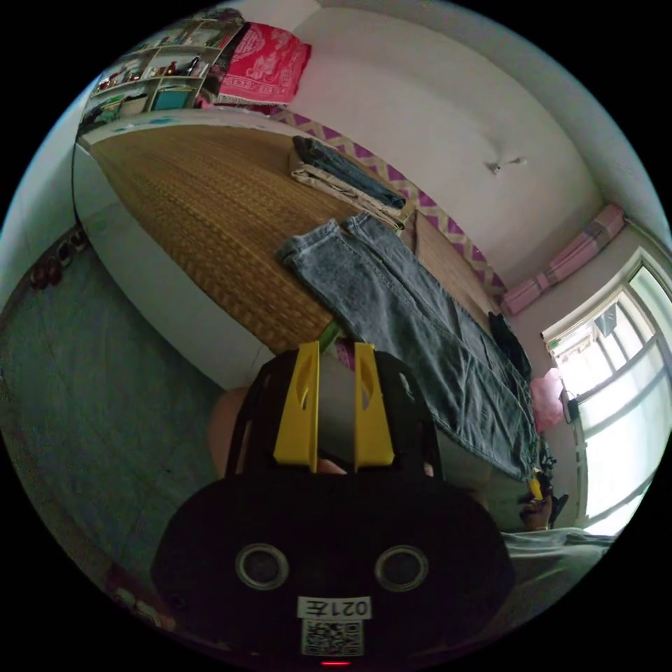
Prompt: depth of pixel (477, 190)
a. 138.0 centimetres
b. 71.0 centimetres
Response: a.

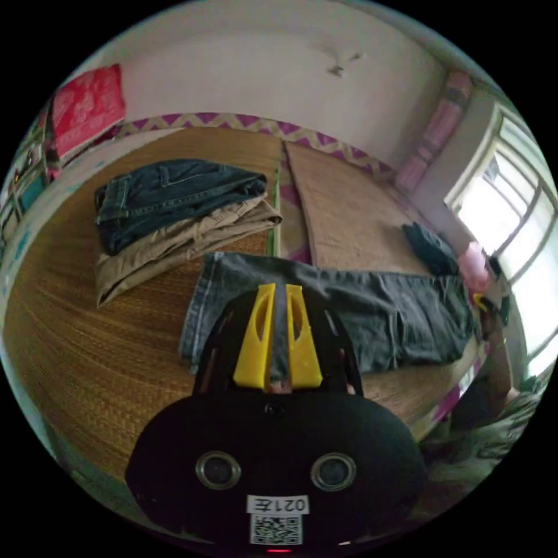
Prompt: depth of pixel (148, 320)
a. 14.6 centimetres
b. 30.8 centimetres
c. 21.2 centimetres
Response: c.

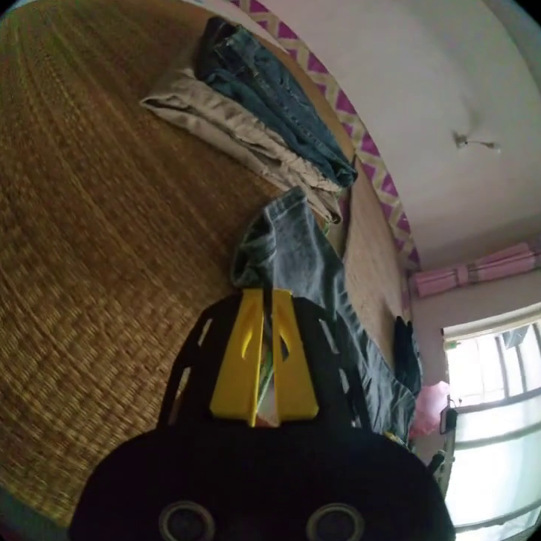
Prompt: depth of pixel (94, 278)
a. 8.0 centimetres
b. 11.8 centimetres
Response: b.

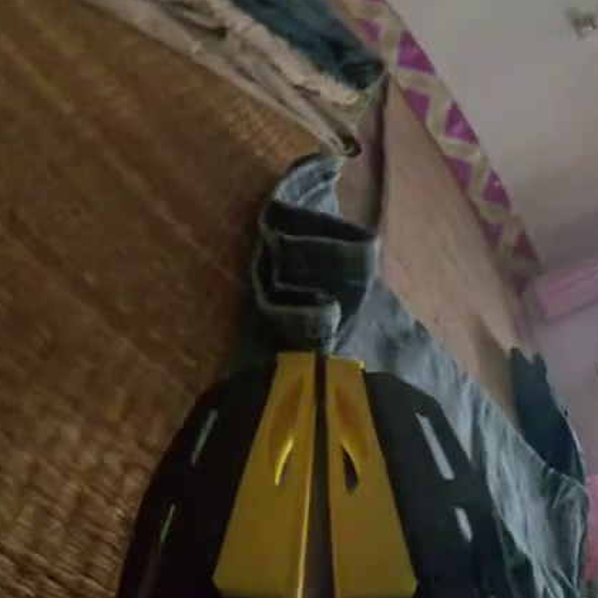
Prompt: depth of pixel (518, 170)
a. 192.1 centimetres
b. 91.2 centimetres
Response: a.

